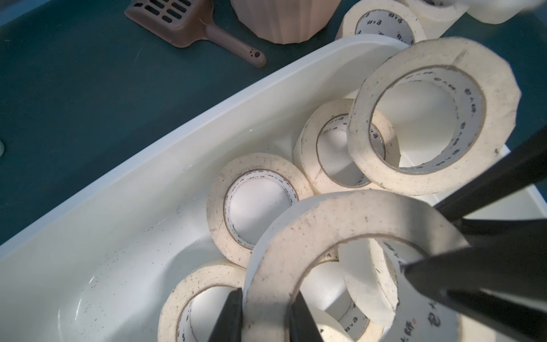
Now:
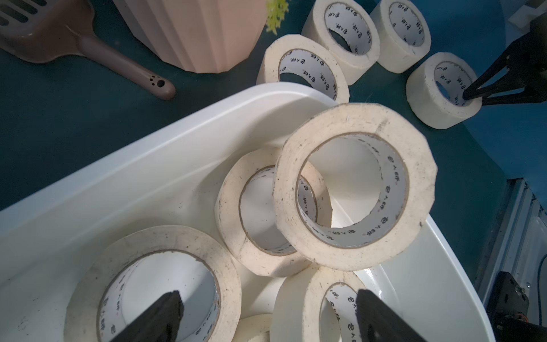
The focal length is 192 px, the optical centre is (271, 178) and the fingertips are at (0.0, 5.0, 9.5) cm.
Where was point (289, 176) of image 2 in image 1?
[364, 110]
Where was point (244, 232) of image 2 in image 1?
[319, 165]
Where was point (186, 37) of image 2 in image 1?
[282, 12]
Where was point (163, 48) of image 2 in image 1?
[261, 26]
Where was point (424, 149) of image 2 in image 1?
[507, 75]
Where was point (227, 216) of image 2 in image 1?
[306, 151]
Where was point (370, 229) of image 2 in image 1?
[440, 161]
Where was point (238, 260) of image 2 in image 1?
[314, 185]
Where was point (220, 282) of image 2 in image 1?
[300, 197]
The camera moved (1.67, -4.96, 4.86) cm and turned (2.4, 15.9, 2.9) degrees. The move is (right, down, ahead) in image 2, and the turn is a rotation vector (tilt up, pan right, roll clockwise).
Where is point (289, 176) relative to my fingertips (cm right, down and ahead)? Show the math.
Same point in image 1: (364, 110)
Lens distortion: small, but non-square pixels can throw off triangulation
Depth ~ 13.9 cm
Right of the camera = (x - centre x) * depth / focal length = (289 - 271) * 13.9 / 192 = 1.3 cm
Down from the camera = (y - centre y) * depth / focal length = (176 - 178) * 13.9 / 192 = -0.1 cm
Offset = (right, down, depth) - fingertips = (1.3, -0.1, 13.9) - (0.0, 5.0, 9.5) = (1.3, -5.1, 4.4) cm
Between the fingers? no
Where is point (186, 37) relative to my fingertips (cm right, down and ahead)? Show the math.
Same point in image 1: (282, 12)
Lens distortion: small
Without the rotation = (282, 12) rotated by (-2.4, -15.9, -2.9) degrees = (220, 22)
Shift in x = 220 - 186 = 34 px
Pixels from centre = 220 - 271 = -51 px
Depth = (focal length * move right - pixels from centre * move ahead) / shift = (192 * 1.67 - (-51) * 4.86) / 34 = (320.64 - (-247.86)) / 34 = 568.5 / 34 = 16.7 cm
Right of the camera ~ -7.4 cm
Down from the camera ~ -11.6 cm
Offset = (right, down, depth) - fingertips = (-7.4, -11.6, 16.7) - (0.0, 5.0, 9.5) = (-7.4, -16.6, 7.2) cm
Between the fingers? no
